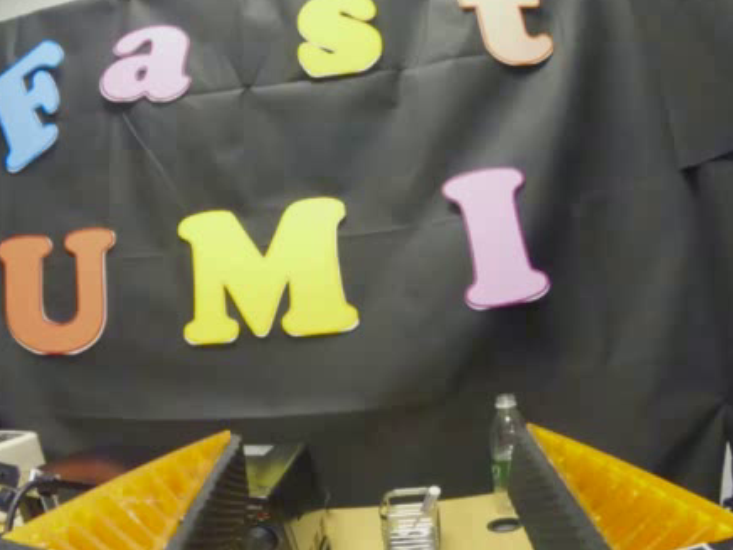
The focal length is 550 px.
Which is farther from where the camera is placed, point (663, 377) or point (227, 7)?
point (227, 7)

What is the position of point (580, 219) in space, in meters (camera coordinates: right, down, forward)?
(0.430, -0.120, 1.016)

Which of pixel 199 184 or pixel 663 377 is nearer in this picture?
pixel 663 377

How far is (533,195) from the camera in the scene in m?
1.016

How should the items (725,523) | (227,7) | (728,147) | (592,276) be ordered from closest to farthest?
(725,523) < (728,147) < (592,276) < (227,7)

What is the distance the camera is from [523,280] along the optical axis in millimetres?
978

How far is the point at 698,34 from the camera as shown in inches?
33.26

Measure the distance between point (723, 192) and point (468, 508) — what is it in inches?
30.56

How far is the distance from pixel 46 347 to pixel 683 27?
5.185ft

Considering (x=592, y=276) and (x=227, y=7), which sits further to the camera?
(x=227, y=7)

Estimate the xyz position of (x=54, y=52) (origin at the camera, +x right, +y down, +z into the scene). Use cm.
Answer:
(-84.3, -65.3, 115.4)

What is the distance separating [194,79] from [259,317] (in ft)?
2.123

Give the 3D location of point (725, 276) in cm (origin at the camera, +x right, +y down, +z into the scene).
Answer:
(67.1, 1.9, 85.2)

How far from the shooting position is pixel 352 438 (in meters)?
0.957

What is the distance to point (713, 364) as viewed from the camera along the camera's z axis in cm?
88.6

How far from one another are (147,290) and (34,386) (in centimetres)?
37.0

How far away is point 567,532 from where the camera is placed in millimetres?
98

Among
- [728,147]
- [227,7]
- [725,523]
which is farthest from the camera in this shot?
[227,7]

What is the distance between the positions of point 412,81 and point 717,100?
26.00 inches

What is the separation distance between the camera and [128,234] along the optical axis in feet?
3.471

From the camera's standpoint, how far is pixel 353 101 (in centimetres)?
112.0

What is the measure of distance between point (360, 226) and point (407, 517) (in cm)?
63.5

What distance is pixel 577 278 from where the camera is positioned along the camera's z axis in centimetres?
98.4
